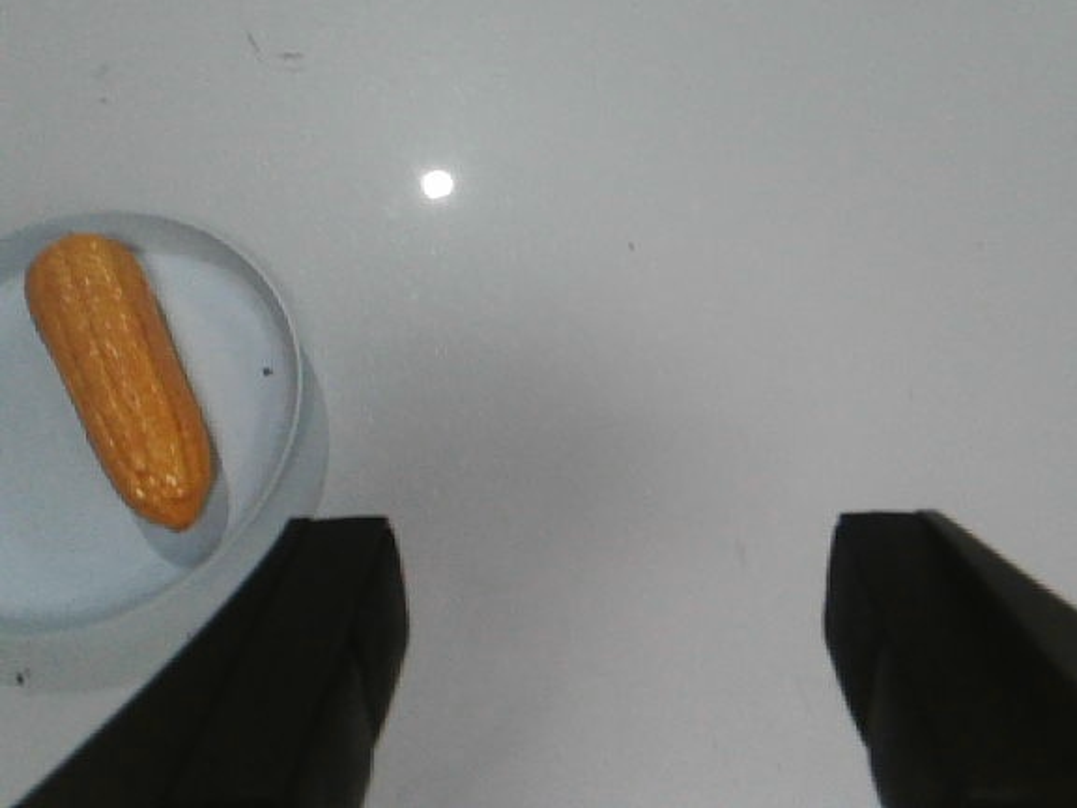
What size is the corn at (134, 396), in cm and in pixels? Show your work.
Physical size ≈ 12.9 cm
Edge pixels: (62, 238), (192, 522)
Size in the image = √((192 - 62)² + (522 - 238)²) = 312 px
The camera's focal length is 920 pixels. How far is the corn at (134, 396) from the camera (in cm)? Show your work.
Depth = focal length × physical size / size in the image = 920 × 12.9 / 312 = 38.0 cm
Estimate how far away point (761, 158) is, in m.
0.448
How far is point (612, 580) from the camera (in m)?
0.376
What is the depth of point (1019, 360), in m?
0.413
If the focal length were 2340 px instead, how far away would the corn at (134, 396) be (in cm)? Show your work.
Depth = focal length × physical size / size in the image = 2340 × 12.9 / 312 = 96.8 cm
